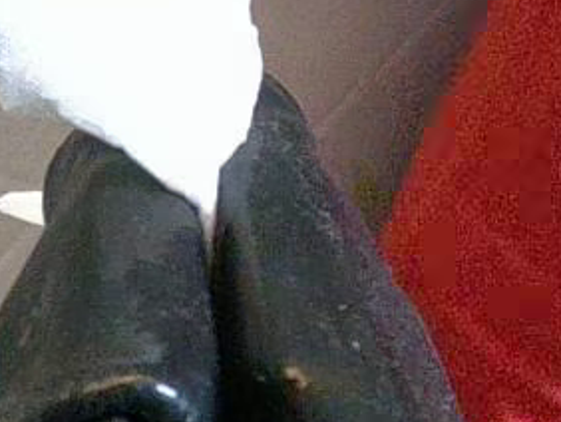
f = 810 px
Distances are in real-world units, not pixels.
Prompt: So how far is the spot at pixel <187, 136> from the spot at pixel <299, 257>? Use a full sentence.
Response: The spot at pixel <187, 136> and the spot at pixel <299, 257> are 1.4 cm apart.

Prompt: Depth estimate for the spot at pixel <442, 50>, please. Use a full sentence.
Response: The range from the camera to the spot at pixel <442, 50> is 35.1 cm.

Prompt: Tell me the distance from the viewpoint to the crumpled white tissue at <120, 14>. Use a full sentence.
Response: Measured from the camera, the crumpled white tissue at <120, 14> is 6.6 cm away.

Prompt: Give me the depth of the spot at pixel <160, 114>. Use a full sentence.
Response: The distance between the lens and the spot at pixel <160, 114> is 6.6 cm.

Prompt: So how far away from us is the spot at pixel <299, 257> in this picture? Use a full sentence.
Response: The distance between the camera and the spot at pixel <299, 257> comes out to 6.1 cm.

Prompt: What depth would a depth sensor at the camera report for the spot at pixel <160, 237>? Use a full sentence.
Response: The camera depth at the spot at pixel <160, 237> is 6.0 cm.

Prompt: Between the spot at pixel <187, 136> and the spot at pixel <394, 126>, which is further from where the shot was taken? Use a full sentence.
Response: Of the spot at pixel <394, 126> and the spot at pixel <187, 136>, the one farther from the camera is the spot at pixel <394, 126>.

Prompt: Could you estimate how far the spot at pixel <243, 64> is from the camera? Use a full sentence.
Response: From the lens, the spot at pixel <243, 64> is about 7.2 cm away.

